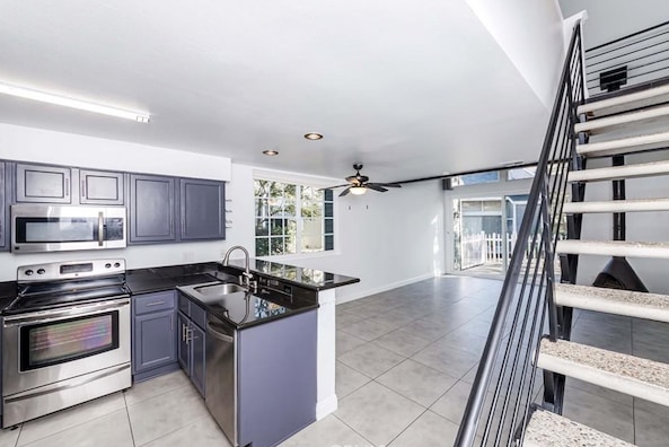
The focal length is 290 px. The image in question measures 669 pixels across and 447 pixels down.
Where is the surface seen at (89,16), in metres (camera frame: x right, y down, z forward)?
(-1.04, -0.88, 1.22)

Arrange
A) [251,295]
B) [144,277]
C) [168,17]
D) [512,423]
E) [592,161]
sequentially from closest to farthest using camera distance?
1. [512,423]
2. [168,17]
3. [251,295]
4. [144,277]
5. [592,161]

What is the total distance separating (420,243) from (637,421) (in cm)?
515

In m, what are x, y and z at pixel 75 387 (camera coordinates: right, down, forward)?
(-2.08, 1.32, 2.32)

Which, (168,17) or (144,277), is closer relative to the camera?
(168,17)

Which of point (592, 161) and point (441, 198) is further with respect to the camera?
point (441, 198)

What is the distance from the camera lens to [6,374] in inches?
82.6

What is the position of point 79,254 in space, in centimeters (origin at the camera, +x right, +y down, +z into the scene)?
(-257, 31, 290)

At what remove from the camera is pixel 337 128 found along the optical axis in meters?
2.61

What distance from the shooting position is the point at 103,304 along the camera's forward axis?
2421mm

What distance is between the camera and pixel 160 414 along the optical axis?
229 cm

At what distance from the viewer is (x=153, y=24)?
1.27 metres

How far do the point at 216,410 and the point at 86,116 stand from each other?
8.29 ft

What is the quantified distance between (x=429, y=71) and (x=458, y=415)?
8.30 ft

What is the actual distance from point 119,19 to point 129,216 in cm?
230

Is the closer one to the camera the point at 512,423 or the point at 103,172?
the point at 512,423

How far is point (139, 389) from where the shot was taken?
2.60m

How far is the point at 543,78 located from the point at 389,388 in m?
2.86

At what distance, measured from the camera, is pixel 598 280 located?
3.82 meters

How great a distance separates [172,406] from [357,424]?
152cm

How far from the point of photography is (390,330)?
4075 millimetres

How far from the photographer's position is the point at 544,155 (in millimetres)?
1413

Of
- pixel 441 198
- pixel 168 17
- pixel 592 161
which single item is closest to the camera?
pixel 168 17
